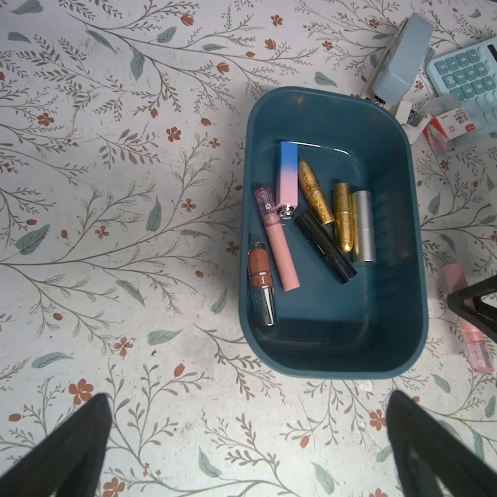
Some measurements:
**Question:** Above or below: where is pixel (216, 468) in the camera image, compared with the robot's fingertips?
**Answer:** Below.

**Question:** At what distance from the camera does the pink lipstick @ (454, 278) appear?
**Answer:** Approx. 30.7cm.

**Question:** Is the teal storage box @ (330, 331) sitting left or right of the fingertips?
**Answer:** Right.

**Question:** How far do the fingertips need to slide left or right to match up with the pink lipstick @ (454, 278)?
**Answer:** 23.1cm to the right.

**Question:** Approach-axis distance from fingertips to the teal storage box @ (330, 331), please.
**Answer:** Approx. 15.6cm.

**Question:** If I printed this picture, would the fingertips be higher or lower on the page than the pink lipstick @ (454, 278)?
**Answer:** Lower.

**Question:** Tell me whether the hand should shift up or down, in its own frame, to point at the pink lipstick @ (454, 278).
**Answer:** Down.

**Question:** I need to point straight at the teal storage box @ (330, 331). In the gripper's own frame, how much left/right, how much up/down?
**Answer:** 8.7cm to the right / 11.2cm down.

